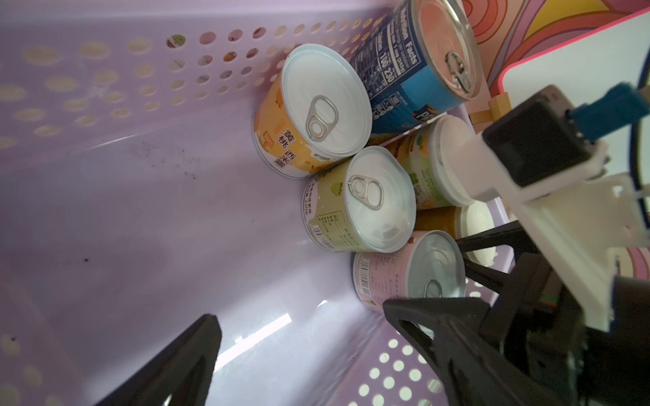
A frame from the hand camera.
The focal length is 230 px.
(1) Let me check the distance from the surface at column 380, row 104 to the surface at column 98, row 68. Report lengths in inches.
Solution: 6.4 inches
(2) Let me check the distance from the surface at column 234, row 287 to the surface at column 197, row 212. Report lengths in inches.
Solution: 2.2 inches
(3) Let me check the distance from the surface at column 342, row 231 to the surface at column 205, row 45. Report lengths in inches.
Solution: 5.0 inches
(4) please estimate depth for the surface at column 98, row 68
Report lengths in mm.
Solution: 91 millimeters
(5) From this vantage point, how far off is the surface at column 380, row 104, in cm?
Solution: 18.0 centimeters
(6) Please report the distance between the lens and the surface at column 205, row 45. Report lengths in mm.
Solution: 111 millimeters
